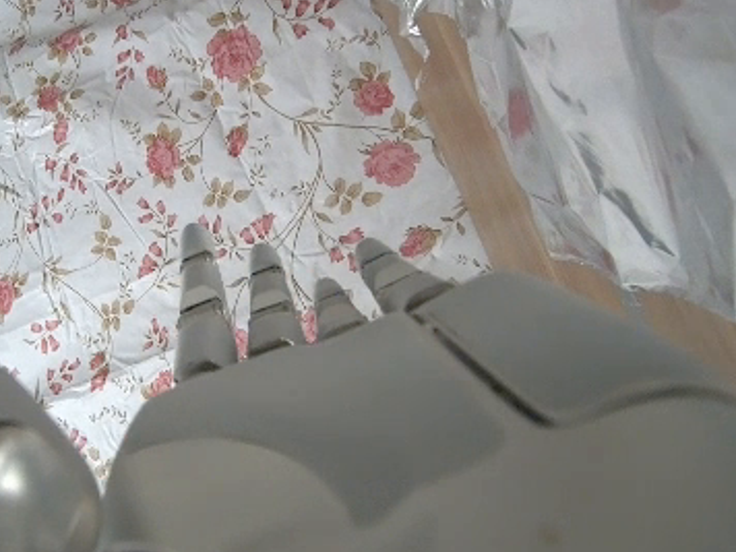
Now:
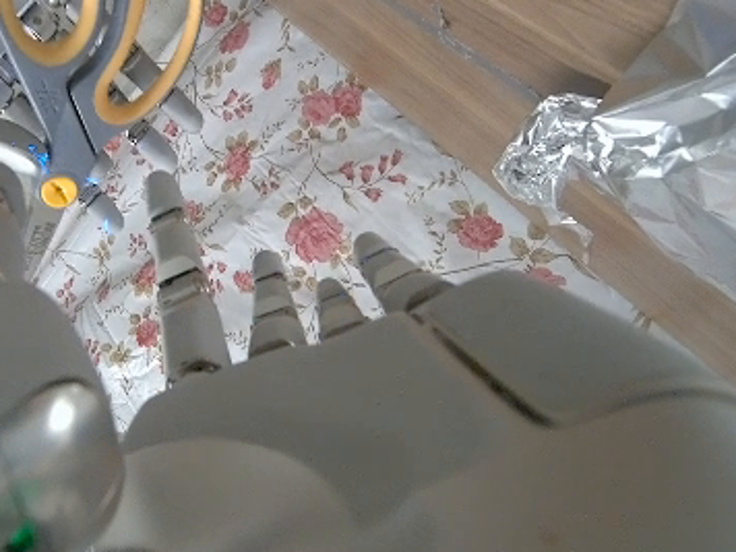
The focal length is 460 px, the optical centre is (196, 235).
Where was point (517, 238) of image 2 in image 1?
[401, 112]
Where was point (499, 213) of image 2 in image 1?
[396, 86]
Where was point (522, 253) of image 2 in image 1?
[398, 126]
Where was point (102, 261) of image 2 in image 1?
[23, 14]
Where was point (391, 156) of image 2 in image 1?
out of view
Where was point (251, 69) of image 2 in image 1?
out of view
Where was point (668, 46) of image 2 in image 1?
out of view
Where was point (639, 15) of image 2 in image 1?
out of view
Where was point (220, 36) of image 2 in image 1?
out of view
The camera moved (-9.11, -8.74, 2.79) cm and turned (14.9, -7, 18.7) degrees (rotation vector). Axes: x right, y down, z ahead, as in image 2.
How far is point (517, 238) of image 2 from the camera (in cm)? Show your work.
Same point in image 1: (401, 112)
Lens distortion: small, but non-square pixels can throw off triangulation
Depth ≈ 56.5 cm
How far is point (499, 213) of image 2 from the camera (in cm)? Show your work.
Same point in image 1: (396, 86)
Lens distortion: small, but non-square pixels can throw off triangulation
Depth ≈ 57.9 cm
